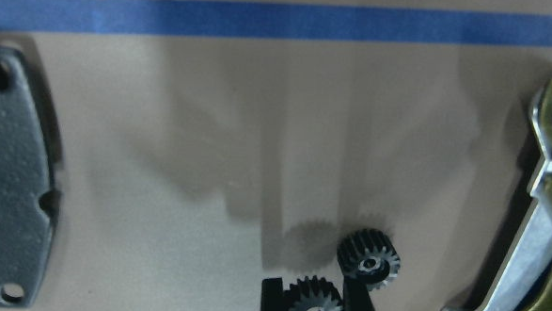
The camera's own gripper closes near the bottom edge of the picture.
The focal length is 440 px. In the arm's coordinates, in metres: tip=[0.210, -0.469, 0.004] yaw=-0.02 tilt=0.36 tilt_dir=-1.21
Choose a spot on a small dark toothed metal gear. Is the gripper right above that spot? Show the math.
Small dark toothed metal gear: pixel (312, 300)
Where the gripper would land: (312, 305)
Error right in the image ~ -0.001 m
Error up in the image ~ 0.010 m
Image right, in the arm's axes = (cos(yaw), sin(yaw)) = (cos(-0.02), sin(-0.02)) = (1.000, -0.020)
Image up, in the arm's axes = (-sin(yaw), cos(yaw)) = (0.020, 1.000)
Move = error right * image right + error up * image up = -0.001 * (1.000, -0.020) + 0.010 * (0.020, 1.000) = (-0.001, 0.010) m
Target = tip + move = (0.210, -0.469) + (-0.001, 0.010) = (0.209, -0.459) m
Distance to move = sqrt((-0.001)**2 + 0.010**2) = 0.010 m
Lined up (within 0.02 m)? 0.010 < 0.02, so yes
